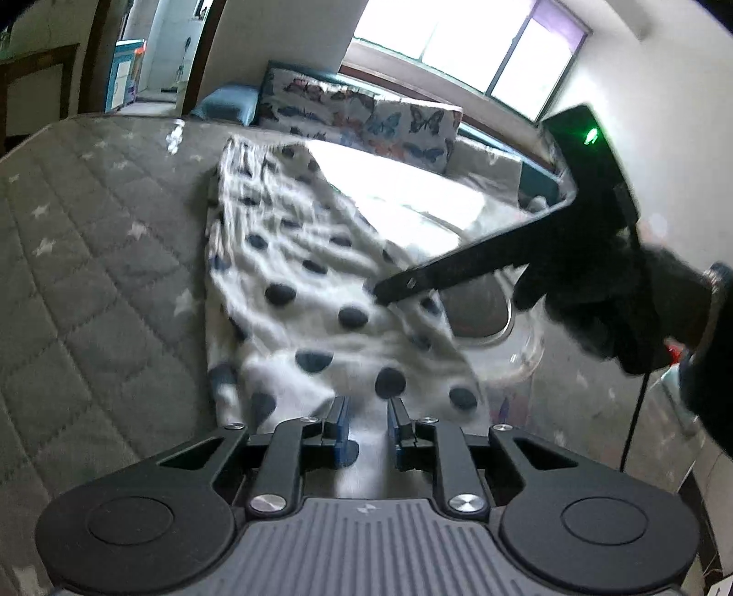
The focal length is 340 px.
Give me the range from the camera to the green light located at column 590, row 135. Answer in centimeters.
14 centimeters
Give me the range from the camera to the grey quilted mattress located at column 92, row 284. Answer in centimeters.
18 centimeters
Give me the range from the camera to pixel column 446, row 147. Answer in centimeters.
187 centimeters
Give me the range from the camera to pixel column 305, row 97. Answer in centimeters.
149 centimeters
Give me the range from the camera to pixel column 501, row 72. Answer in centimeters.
229 centimeters
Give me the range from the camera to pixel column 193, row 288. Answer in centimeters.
22 centimeters
